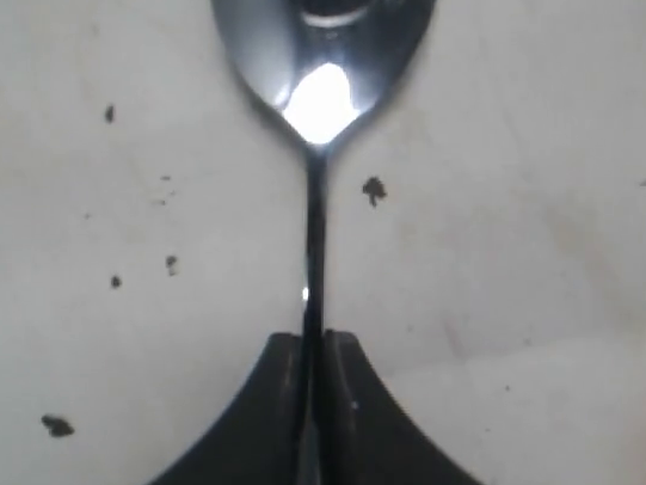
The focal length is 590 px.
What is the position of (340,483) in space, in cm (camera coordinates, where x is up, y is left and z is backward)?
(-2.9, -0.2, -7.2)

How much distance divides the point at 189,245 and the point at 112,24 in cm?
4.5

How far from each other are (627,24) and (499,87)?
0.079ft

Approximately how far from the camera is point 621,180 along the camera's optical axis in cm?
11.5

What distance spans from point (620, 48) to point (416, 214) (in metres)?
0.047

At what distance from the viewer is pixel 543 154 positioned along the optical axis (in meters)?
0.114

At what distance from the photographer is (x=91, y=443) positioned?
142mm

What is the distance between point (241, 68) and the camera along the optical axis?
4.12 inches

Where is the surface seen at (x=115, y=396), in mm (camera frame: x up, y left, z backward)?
(-35, 48, -138)

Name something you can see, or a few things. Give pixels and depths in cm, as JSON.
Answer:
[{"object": "spoon", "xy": [315, 63], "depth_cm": 10.4}, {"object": "pale tabletop", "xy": [558, 255], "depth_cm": 12.1}]

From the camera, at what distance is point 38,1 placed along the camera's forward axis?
0.107 metres

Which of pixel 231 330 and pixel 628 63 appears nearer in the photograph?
pixel 628 63

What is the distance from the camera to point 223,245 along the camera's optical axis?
0.123 m

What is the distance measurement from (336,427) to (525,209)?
6.1 centimetres

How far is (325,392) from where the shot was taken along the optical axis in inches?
3.85

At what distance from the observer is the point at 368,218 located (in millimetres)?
120

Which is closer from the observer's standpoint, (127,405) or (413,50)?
(413,50)

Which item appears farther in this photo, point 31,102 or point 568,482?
point 568,482
